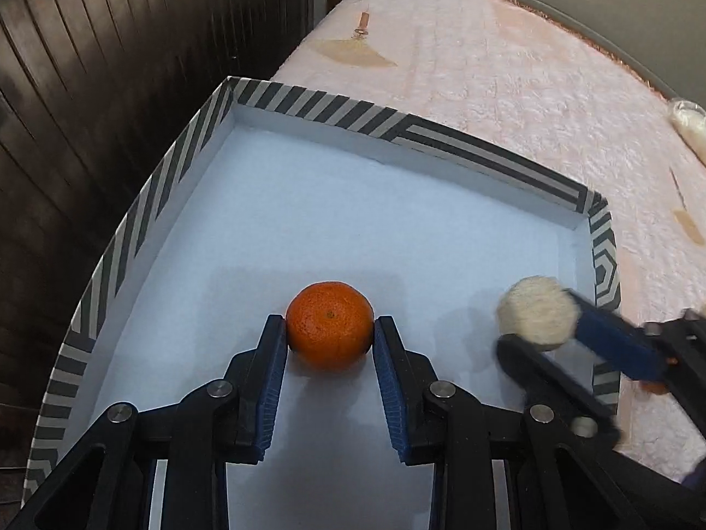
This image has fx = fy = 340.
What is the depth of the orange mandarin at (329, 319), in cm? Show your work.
Real span ~ 3.3 cm
Endpoints: (329, 281), (329, 371)
Apparent span = 371 - 281 = 90 px
Depth = focal length * real span / apparent span = 340 * 3.3 / 90 = 12.5 cm
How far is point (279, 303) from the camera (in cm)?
14.4
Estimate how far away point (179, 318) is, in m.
0.14
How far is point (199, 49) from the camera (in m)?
0.30
